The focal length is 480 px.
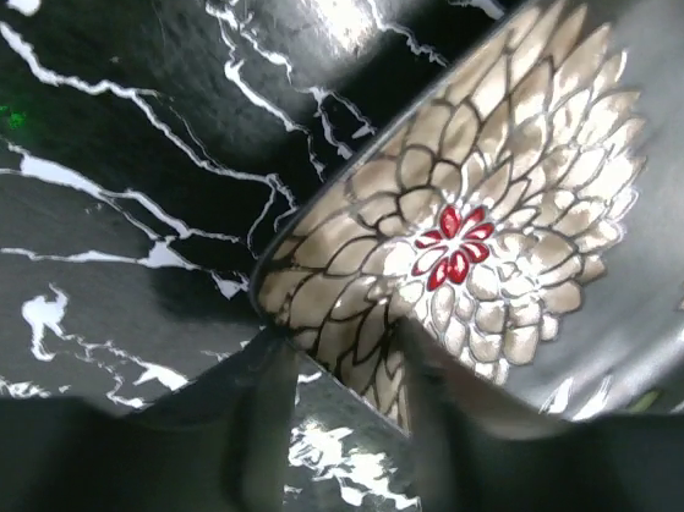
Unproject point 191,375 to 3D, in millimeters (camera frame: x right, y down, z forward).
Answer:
(-47, 38, 150)

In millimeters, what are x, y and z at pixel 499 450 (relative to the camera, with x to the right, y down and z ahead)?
(17, 21, 51)

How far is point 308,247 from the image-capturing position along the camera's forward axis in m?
0.121

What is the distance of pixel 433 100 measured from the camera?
0.377ft

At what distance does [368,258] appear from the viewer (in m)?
0.129

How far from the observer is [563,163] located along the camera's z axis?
0.139 metres

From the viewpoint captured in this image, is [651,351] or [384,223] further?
[651,351]

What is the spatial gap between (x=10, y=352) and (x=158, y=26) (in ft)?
0.306

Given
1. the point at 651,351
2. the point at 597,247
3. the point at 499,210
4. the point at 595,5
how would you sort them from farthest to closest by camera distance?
the point at 651,351, the point at 597,247, the point at 499,210, the point at 595,5

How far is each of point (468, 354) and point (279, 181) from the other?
88mm

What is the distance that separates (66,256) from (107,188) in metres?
0.021

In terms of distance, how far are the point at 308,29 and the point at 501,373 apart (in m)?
0.132

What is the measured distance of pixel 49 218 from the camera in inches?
4.60

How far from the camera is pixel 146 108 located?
0.368 ft

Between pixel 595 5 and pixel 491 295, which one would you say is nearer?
pixel 595 5

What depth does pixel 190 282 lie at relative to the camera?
0.136 metres

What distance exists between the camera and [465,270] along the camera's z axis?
0.146m
